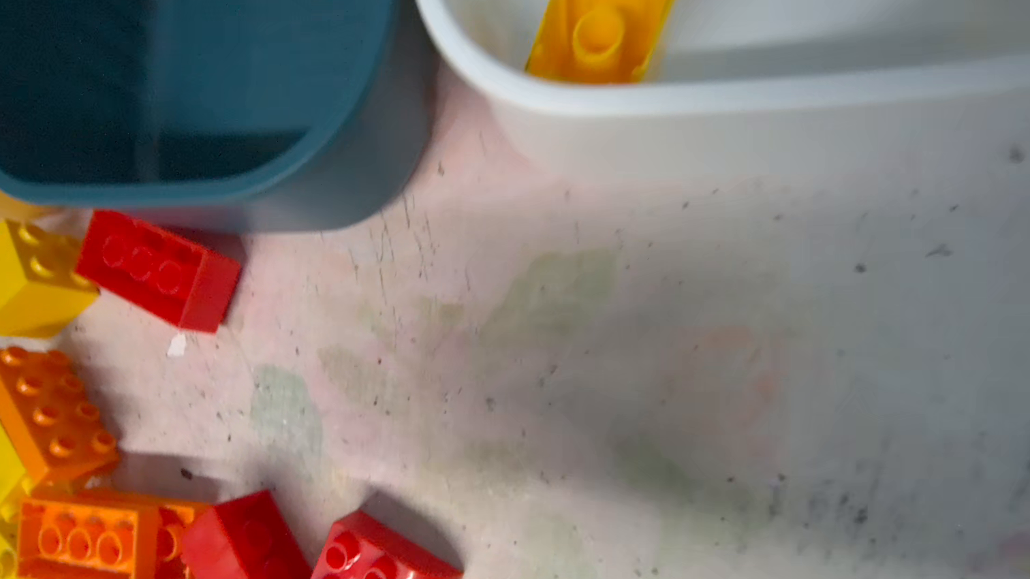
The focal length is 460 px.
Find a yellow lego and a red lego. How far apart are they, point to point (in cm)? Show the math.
Yellow lego: at (22, 289), depth ~ 20.0 cm
Red lego: at (176, 278), depth ~ 19.2 cm
Difference in the image plane ~ 7.2 cm
Depth difference = 20.0 - 19.2 = 0.8 cm
Distance = sqrt(difference in the image plane**2 + depth difference**2) = sqrt(7.2**2 + 0.8**2) = 7.2 cm
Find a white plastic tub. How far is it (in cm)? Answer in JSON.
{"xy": [830, 40], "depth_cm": 14.7}
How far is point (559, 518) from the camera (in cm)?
16.3
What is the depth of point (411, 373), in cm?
18.1
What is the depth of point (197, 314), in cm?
18.9
